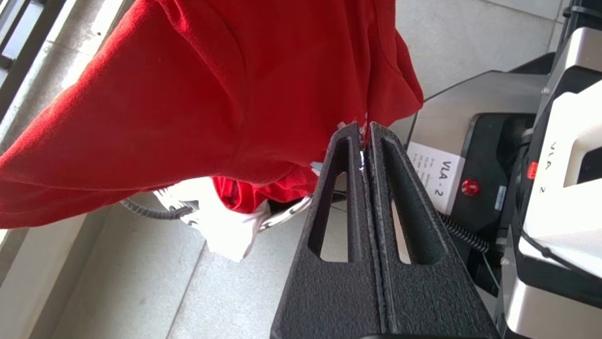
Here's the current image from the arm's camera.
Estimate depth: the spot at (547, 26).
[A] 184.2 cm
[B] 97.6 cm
[B] 97.6 cm
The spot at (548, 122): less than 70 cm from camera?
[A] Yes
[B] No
[A] Yes
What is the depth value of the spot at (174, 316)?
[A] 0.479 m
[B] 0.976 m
[B] 0.976 m
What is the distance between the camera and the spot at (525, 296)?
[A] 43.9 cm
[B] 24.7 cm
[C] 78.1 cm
[A] 43.9 cm
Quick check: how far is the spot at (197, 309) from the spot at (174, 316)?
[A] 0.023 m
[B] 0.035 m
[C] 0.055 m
[C] 0.055 m
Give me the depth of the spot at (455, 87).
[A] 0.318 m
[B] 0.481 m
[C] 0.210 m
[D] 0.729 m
[D] 0.729 m
